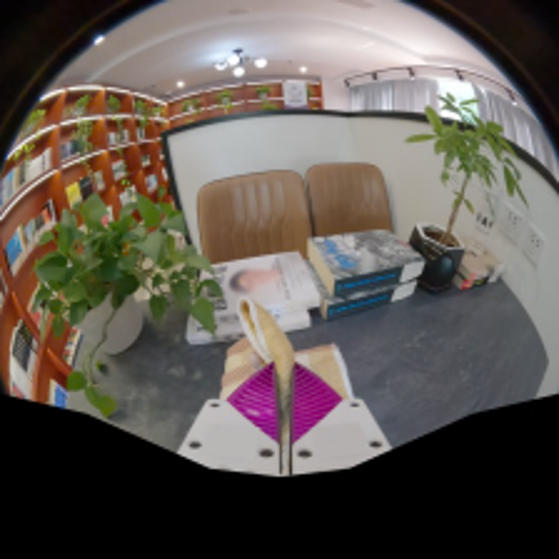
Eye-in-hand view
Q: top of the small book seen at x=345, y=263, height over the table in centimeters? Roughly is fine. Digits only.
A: 8
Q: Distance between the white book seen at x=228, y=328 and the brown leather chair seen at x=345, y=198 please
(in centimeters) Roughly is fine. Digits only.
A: 81
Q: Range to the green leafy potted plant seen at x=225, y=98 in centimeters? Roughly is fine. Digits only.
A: 310
